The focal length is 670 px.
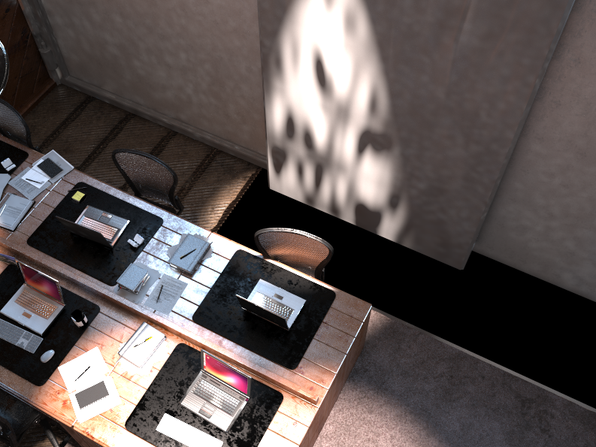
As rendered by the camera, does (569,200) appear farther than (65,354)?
Yes

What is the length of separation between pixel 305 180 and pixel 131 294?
1.82 meters

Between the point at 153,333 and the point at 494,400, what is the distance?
2664mm

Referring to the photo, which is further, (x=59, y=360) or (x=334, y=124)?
(x=334, y=124)

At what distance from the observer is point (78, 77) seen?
6.99 m

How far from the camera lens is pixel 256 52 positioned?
5.38 meters

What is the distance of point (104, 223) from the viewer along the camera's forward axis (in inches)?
205

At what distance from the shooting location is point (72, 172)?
5524 mm

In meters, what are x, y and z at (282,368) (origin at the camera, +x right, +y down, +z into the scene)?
(-0.10, 1.00, 4.56)

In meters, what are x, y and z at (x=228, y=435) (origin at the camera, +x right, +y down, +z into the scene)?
(-0.45, 1.37, 4.30)

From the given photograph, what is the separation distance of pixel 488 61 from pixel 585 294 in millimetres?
2670

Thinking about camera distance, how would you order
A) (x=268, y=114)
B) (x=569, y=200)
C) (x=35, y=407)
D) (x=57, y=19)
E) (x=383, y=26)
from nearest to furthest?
(x=383, y=26) → (x=35, y=407) → (x=569, y=200) → (x=268, y=114) → (x=57, y=19)

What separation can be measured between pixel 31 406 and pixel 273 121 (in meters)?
2.78

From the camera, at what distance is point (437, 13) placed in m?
3.87

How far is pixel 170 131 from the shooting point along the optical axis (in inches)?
266

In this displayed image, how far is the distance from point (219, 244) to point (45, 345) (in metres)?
1.44

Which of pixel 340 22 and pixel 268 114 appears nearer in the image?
pixel 340 22

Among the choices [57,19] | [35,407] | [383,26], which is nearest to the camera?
[383,26]

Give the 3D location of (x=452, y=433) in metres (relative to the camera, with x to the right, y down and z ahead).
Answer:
(1.17, 1.60, 5.04)

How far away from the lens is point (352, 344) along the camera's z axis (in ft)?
15.4

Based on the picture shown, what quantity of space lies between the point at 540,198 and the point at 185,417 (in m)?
3.05

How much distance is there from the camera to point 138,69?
20.8 feet

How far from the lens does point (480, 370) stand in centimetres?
532
